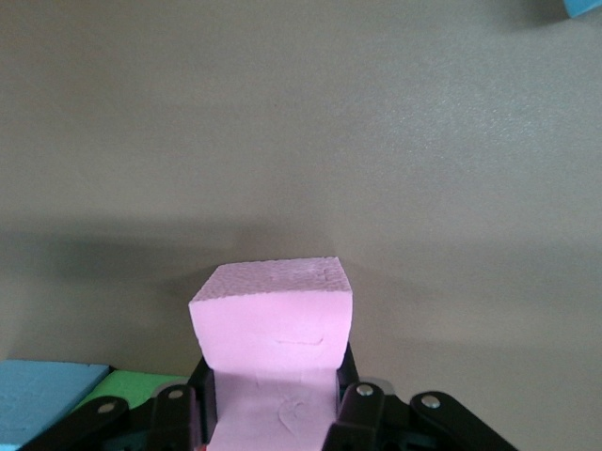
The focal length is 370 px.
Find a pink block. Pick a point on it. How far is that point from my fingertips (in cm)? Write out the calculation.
Where the fingertips would meet: at (279, 359), depth ≈ 16.4 cm
Pink block: at (273, 319), depth ≈ 12.6 cm
Ahead = object depth − fingertip depth = 12.6 − 16.4 = -3.8 cm
Right of the fingertips ≈ 0.0 cm
Down from the fingertips ≈ -2.7 cm
Straight-line distance = √(ahead² + right² + down²) = √((-3.8)² + 0.0² + (-2.7)²) = 4.7 cm
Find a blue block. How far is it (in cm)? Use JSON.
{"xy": [40, 392], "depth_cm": 17.3}
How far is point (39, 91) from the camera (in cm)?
17.9
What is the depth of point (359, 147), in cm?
17.9
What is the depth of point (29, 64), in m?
0.178
